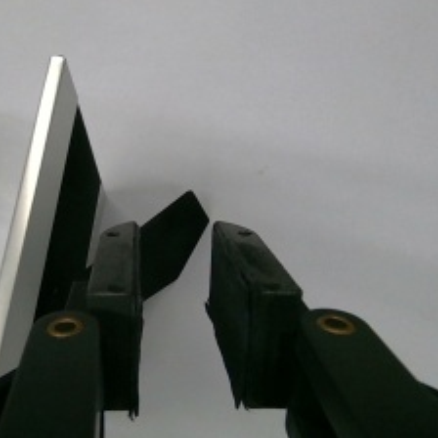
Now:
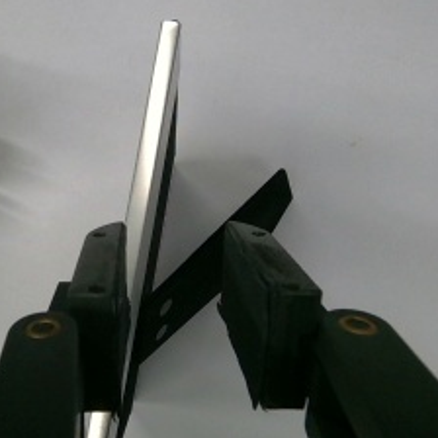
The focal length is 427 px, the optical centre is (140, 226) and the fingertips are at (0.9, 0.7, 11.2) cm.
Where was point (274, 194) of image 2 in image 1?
[186, 213]
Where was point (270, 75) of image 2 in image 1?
[187, 114]
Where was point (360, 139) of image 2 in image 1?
[267, 168]
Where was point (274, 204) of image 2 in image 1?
[188, 221]
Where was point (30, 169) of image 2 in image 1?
out of view
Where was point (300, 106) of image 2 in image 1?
[213, 139]
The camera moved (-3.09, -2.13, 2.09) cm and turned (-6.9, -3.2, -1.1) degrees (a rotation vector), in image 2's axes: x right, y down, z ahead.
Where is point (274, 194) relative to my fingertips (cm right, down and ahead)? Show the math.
In image 1: (186, 213)
Lens distortion: small
Without the rotation = (186, 213) rotated by (6.9, 3.2, 1.1) degrees = (212, 162)
Disparity in x = 212 - 274 = -62 px
Pixels from centre = 212 - 140 = 72 px
Depth = (focal length * move right - pixels from centre * move ahead) / disparity = (427 * (-3.09) - 72 * 2.09) / (-62) = (-1319.43 - 150.48) / (-62) = -1469.91 / (-62) = 23.7 cm
Right of the camera = (x - centre x) * depth / focal length = (274 - 140) * 23.7 / 427 = 7.4 cm
Down from the camera = (y - centre y) * depth / focal length = (194 - 226) * 23.7 / 427 = -1.8 cm
Offset = (right, down, depth) - fingertips = (7.4, -1.8, 23.7) - (0.9, 0.7, 11.2) = (6.5, -2.5, 12.5) cm
Between the fingers? no
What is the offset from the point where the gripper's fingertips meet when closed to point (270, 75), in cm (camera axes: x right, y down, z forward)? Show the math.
In image 1: (187, 114)
Lens distortion: small
Without the rotation = (187, 114) rotated by (6.9, 3.2, 1.1) degrees = (217, 57)
Disparity in x = 217 - 270 = -53 px
Pixels from centre = 217 - 140 = 77 px
Depth = (focal length * move right - pixels from centre * move ahead) / disparity = (427 * (-3.09) - 77 * 2.09) / (-53) = (-1319.43 - 160.93) / (-53) = -1480.36 / (-53) = 27.9 cm
Right of the camera ~ 8.6 cm
Down from the camera ~ -10.0 cm
Offset = (right, down, depth) - fingertips = (8.6, -10.0, 27.9) - (0.9, 0.7, 11.2) = (7.7, -10.7, 16.7) cm
Between the fingers? no
